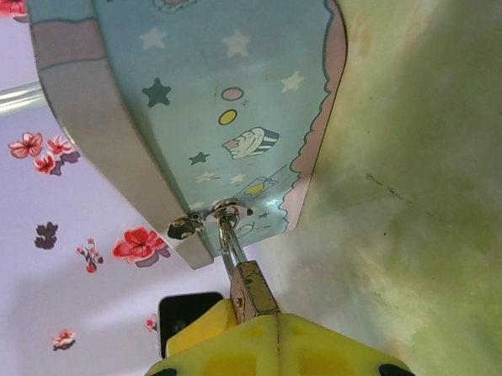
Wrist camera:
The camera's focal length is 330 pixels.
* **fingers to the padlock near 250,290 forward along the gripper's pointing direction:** 0.5 in
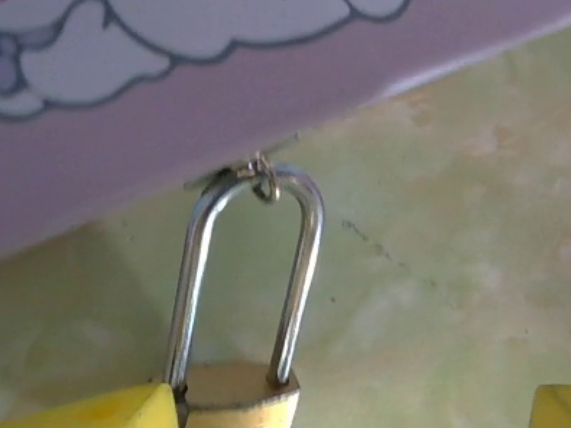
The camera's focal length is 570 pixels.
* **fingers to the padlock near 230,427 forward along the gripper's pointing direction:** 0.2 in
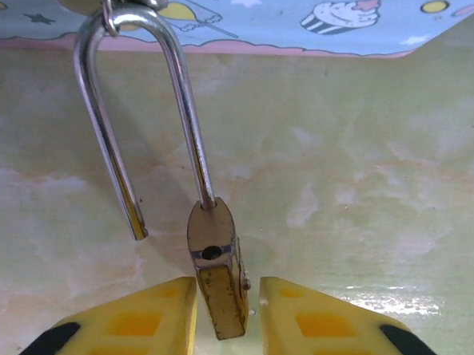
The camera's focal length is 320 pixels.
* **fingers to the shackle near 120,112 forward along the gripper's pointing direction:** 1.3 in
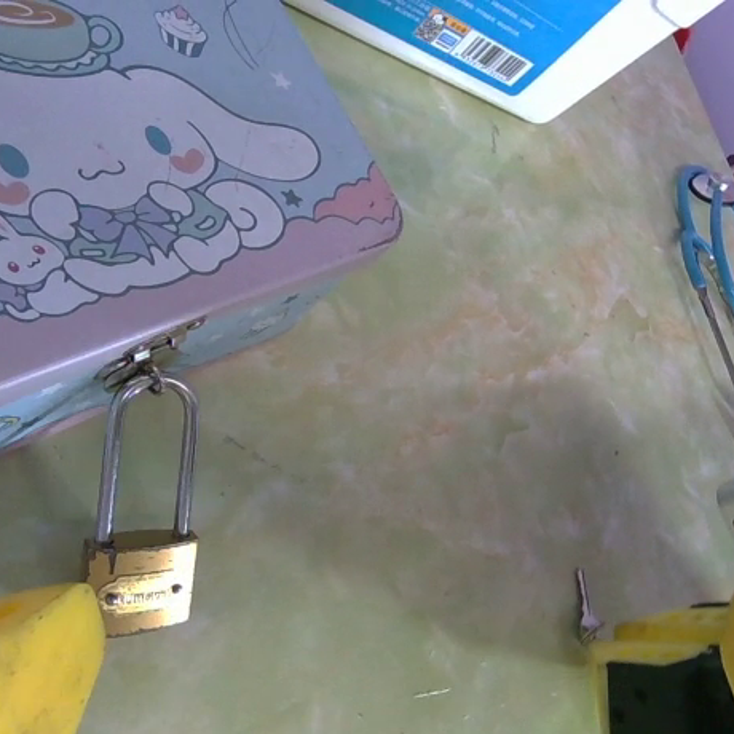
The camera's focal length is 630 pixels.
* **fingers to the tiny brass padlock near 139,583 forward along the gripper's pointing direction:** 2.0 in
